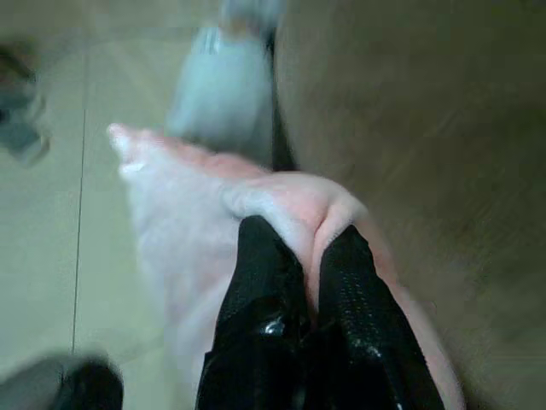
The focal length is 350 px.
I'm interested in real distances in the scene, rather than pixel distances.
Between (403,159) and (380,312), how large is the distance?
0.178 metres

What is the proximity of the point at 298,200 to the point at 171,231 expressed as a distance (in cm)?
11.0

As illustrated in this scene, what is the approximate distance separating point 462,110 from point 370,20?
0.390ft

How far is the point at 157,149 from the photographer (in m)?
0.216

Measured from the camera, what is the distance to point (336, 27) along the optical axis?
0.294 m

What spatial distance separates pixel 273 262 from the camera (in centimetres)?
7.0

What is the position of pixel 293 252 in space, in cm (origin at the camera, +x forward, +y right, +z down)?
(7.4, 0.4, 1.1)

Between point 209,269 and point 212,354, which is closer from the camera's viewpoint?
point 212,354

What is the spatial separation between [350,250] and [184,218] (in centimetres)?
11.2

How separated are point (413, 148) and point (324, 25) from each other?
0.488ft

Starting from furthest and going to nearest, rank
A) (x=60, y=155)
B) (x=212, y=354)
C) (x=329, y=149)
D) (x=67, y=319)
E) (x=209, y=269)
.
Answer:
(x=60, y=155)
(x=67, y=319)
(x=329, y=149)
(x=209, y=269)
(x=212, y=354)

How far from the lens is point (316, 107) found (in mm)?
285

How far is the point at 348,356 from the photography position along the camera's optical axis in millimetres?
58

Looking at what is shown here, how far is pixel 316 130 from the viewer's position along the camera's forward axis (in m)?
0.268

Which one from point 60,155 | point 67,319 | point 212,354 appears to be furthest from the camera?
point 60,155

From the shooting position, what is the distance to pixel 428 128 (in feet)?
0.713

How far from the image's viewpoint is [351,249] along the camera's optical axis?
0.240 ft

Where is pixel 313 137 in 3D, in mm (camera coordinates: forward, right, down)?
(265, 30, -50)

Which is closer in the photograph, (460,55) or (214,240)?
(214,240)

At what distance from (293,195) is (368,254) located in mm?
23

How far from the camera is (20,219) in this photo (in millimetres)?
926

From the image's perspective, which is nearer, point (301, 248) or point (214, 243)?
point (301, 248)

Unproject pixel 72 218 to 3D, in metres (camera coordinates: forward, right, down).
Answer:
(0.881, -0.516, 0.042)
